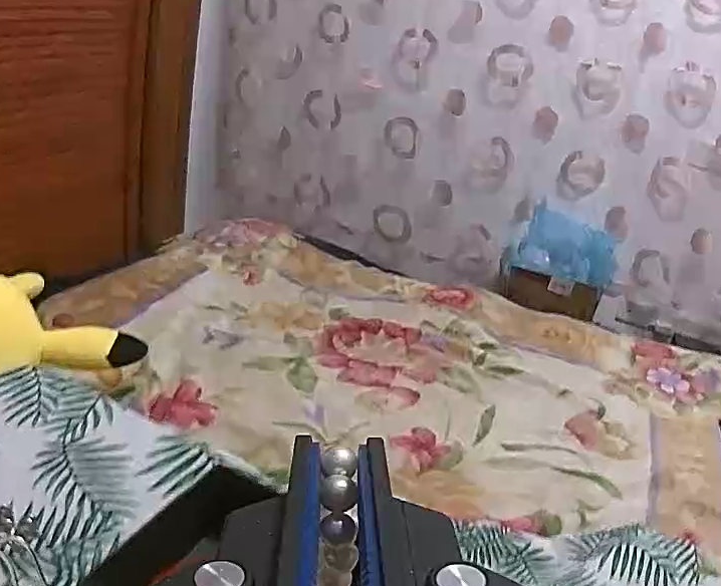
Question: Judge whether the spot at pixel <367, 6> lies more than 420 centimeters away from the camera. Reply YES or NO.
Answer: NO

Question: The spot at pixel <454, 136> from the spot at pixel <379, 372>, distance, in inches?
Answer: They're about 46.5 inches apart.

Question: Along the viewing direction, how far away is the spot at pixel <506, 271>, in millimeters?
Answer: Its depth is about 2068 millimeters.

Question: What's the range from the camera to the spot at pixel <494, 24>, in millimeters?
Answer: The depth is 1901 millimeters.

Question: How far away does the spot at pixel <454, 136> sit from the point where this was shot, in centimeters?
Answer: 207.5 centimeters.

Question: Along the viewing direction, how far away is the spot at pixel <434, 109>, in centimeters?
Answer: I'd say 206.8 centimeters.

